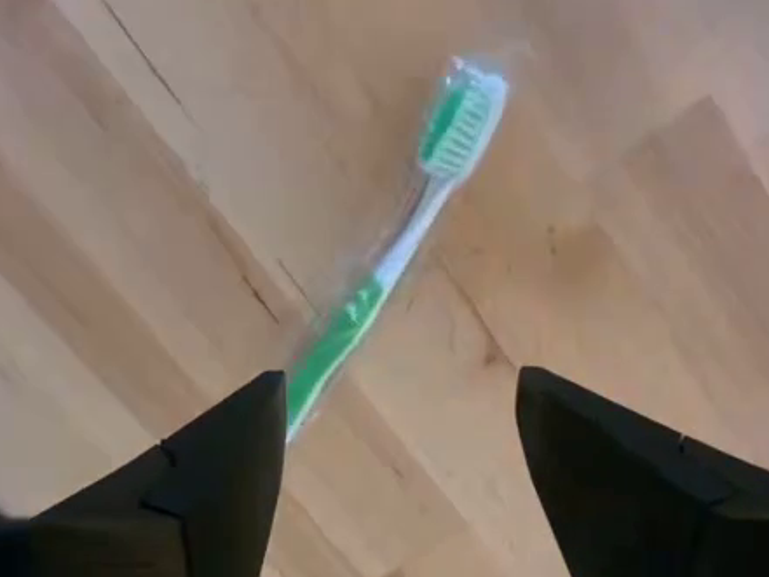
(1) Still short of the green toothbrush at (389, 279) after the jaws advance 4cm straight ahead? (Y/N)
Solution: Y
